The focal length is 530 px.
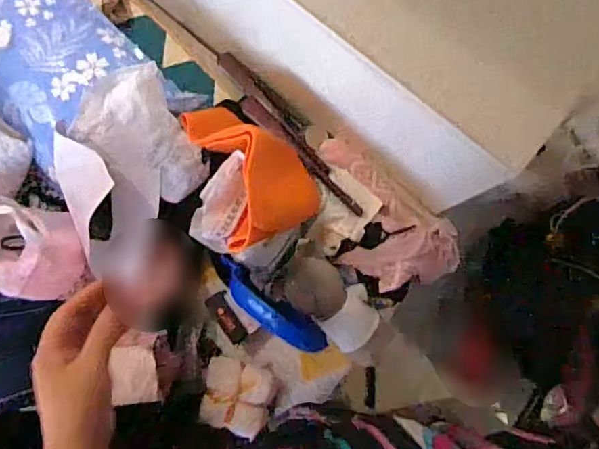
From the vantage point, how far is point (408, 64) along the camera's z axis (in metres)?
0.68

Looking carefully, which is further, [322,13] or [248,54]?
[248,54]

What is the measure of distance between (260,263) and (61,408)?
22.10 inches

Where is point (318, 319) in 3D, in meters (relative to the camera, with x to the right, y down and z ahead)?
(0.037, 0.184, 1.017)

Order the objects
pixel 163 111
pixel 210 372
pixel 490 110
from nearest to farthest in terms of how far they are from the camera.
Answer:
1. pixel 490 110
2. pixel 163 111
3. pixel 210 372

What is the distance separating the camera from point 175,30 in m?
1.15

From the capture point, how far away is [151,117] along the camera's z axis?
92.5cm

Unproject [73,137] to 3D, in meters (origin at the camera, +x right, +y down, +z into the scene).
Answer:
(-0.390, -0.150, 0.905)

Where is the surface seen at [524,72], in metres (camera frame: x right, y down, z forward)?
(0.280, -0.189, 0.663)

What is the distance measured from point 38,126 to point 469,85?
76.1cm

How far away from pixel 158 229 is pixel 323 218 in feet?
1.01

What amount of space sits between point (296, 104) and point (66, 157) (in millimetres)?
454

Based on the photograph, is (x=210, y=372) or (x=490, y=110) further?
(x=210, y=372)

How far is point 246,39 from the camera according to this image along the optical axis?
3.398 ft

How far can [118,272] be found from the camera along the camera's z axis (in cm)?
96.8

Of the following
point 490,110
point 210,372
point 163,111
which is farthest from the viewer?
point 210,372

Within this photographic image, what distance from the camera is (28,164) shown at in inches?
39.71

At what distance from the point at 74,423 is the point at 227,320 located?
0.59 metres

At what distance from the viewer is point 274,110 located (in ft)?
3.63

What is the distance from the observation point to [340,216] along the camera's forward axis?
1.00 meters

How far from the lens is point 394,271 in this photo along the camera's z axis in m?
0.99

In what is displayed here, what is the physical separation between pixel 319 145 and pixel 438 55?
42.2 centimetres

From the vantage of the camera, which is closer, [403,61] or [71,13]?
[403,61]
